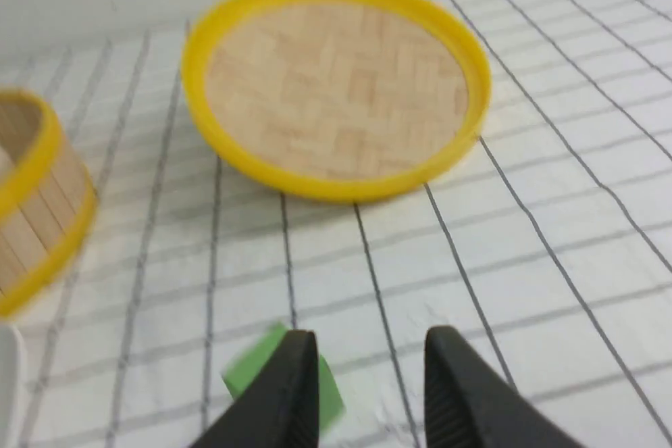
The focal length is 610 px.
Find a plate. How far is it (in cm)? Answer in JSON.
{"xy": [335, 71], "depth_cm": 47.8}
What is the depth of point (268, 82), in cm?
47.8
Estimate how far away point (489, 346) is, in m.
0.289
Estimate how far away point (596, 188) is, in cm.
36.1
